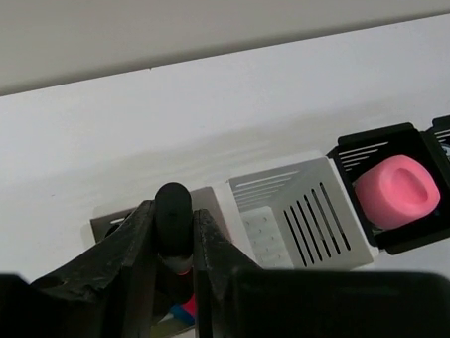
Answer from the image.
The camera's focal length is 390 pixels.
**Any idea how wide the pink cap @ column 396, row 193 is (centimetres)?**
4.6

